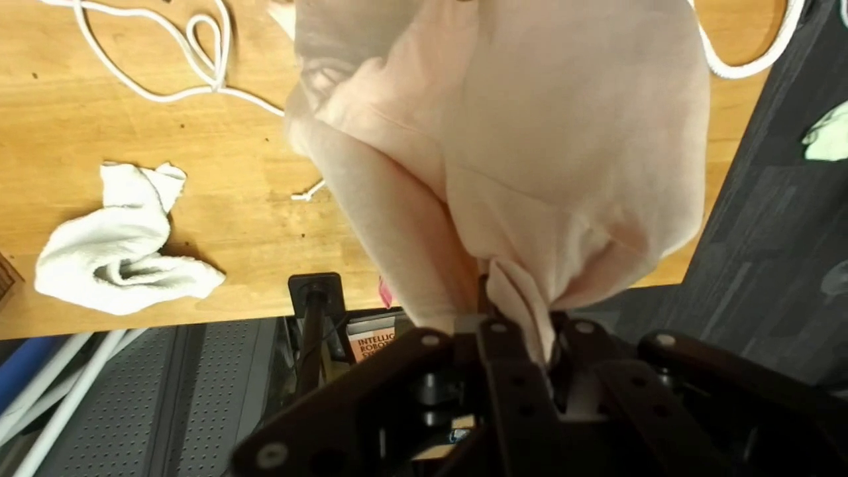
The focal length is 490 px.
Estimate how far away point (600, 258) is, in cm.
14.7
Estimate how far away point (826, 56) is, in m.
1.61
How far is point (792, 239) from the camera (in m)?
2.09
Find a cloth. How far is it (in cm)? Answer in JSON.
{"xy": [104, 270], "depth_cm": 57.2}
